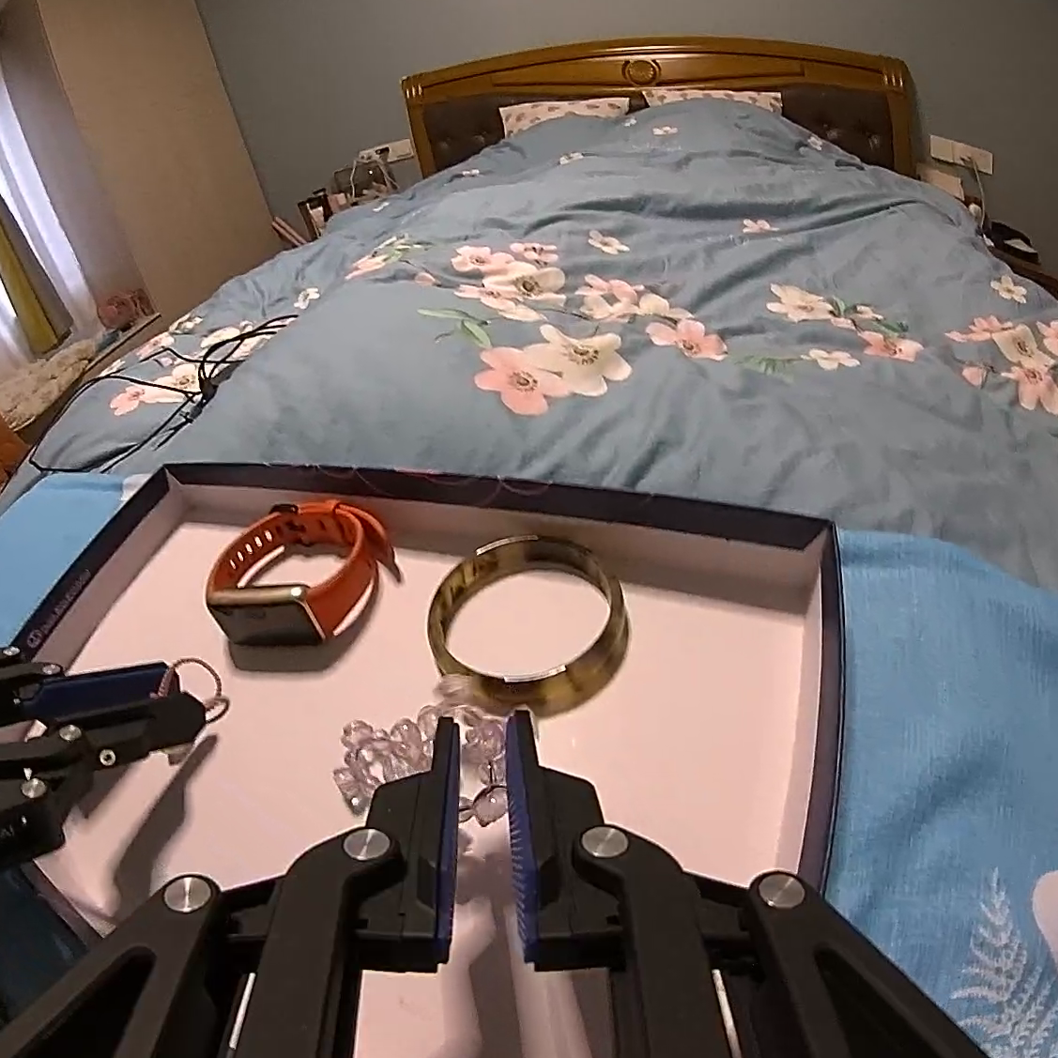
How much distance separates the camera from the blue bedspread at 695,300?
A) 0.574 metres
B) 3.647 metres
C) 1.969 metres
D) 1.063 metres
A
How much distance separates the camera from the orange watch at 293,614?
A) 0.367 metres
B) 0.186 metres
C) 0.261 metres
B
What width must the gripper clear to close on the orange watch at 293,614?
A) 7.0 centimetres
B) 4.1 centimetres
A
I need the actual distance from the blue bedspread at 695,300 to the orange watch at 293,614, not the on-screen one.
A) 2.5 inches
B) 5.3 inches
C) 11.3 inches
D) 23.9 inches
D
